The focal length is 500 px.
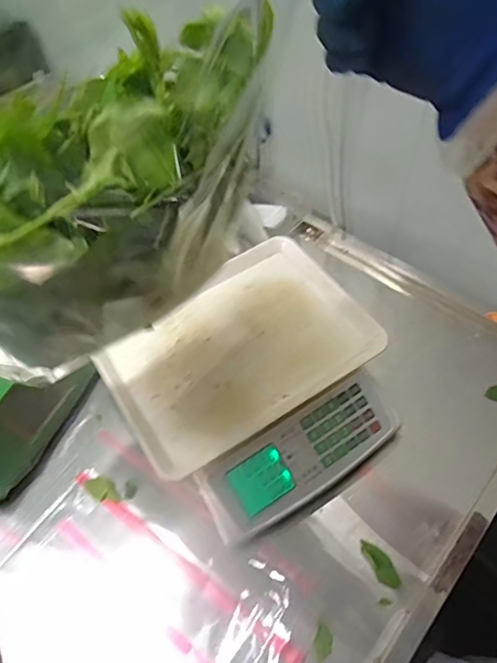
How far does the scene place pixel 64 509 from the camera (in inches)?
21.80

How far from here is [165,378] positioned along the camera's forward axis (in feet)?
1.795

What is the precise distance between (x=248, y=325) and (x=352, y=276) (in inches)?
8.69

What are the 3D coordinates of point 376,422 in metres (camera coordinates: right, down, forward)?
(0.141, 0.100, 0.555)

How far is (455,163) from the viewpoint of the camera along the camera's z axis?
288 millimetres

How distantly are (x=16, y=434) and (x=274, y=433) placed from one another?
11.15 inches

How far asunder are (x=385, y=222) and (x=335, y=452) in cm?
35.2

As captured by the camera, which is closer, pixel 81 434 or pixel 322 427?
pixel 322 427

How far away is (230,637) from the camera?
477mm

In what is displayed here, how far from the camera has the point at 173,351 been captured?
568mm

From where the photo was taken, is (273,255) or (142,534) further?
(273,255)

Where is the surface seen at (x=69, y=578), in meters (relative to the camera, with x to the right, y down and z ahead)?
(-0.185, 0.255, 0.519)

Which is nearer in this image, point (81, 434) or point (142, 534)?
point (142, 534)

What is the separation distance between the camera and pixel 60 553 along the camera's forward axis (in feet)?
1.744

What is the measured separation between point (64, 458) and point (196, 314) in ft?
0.748

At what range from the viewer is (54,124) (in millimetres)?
253

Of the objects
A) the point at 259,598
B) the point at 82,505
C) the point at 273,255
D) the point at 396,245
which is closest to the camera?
the point at 259,598

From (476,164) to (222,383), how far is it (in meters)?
0.338

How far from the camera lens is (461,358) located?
2.138 ft

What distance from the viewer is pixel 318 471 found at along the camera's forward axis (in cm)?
53.0

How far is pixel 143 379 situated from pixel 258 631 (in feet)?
0.893

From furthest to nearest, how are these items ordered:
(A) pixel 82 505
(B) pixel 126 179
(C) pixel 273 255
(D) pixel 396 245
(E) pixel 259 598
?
(D) pixel 396 245 → (C) pixel 273 255 → (A) pixel 82 505 → (E) pixel 259 598 → (B) pixel 126 179

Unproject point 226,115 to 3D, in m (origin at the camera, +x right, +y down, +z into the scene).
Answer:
(-0.012, -0.114, 0.266)
